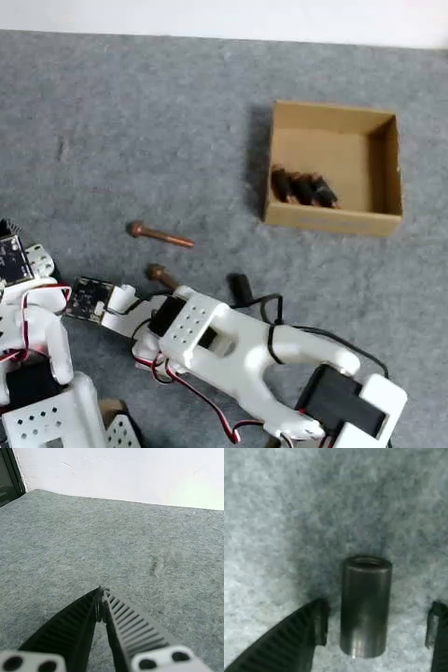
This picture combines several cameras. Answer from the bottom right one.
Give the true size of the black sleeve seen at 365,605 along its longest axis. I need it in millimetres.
Best guess, 43 millimetres.
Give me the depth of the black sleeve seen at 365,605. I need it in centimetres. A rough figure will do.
Around 12 centimetres.
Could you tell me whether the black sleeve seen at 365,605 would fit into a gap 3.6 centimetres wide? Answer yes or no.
Yes
